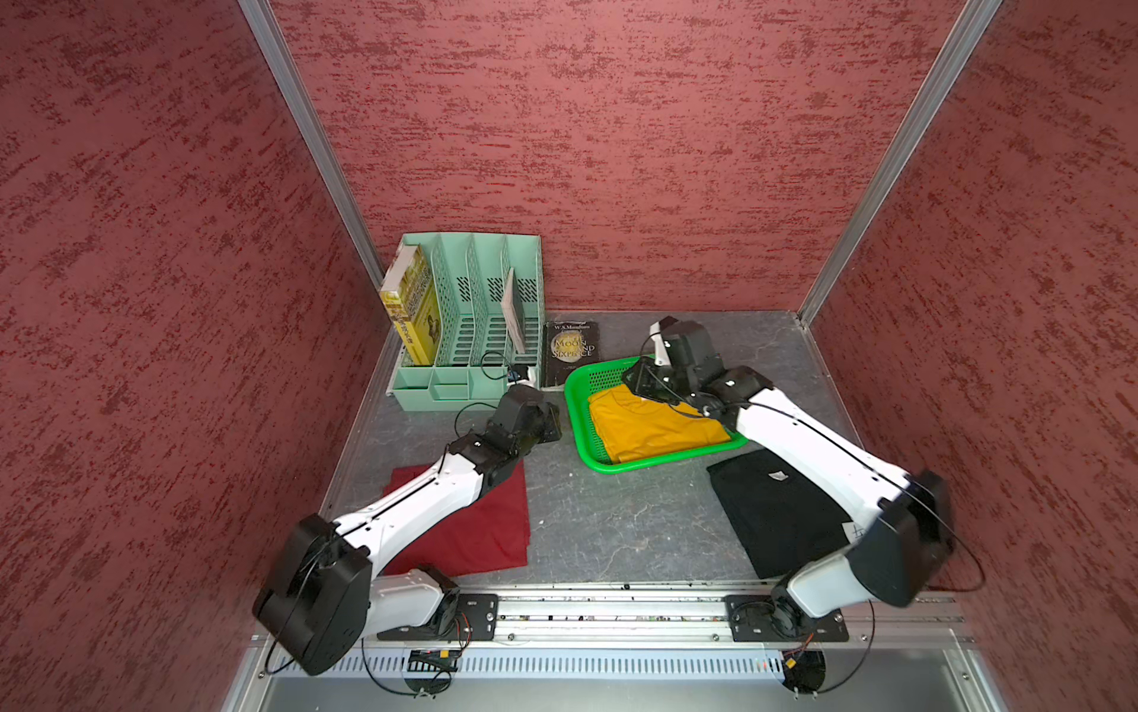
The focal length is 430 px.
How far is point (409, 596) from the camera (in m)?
0.57
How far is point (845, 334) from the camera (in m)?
1.11
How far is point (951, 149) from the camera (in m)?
0.79
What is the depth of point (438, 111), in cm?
84.5
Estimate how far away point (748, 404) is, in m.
0.55
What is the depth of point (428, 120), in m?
0.86
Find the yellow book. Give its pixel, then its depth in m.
(409, 299), 0.948 m
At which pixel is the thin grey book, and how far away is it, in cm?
(511, 302), 100.0 cm
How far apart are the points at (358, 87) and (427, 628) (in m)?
0.95
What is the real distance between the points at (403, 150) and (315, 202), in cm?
21.2
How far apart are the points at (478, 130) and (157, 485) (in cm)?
77.7
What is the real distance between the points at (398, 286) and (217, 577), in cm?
56.9
